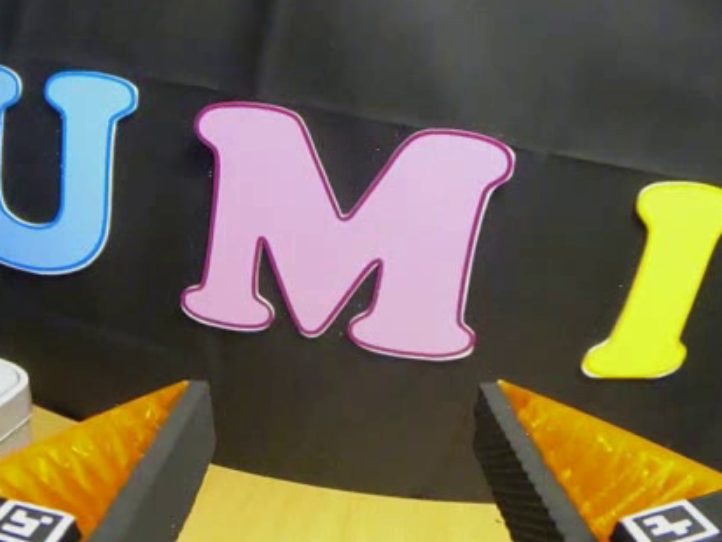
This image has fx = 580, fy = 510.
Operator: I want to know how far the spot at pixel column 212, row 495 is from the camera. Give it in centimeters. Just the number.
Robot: 74
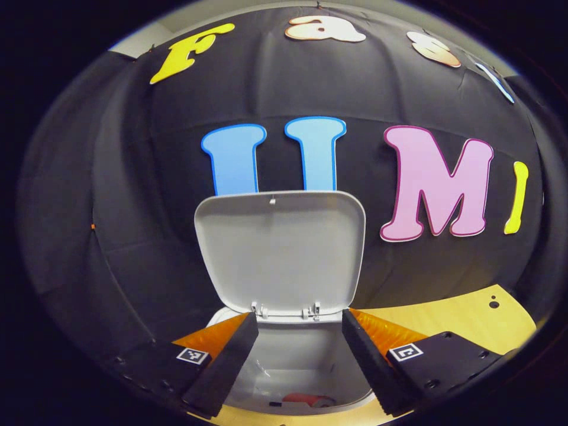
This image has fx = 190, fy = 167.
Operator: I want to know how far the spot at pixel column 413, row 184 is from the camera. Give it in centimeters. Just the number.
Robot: 34
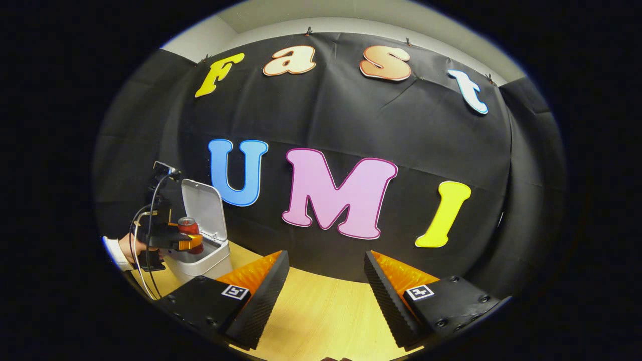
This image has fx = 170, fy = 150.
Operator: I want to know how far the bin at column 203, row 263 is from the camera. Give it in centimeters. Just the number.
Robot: 28
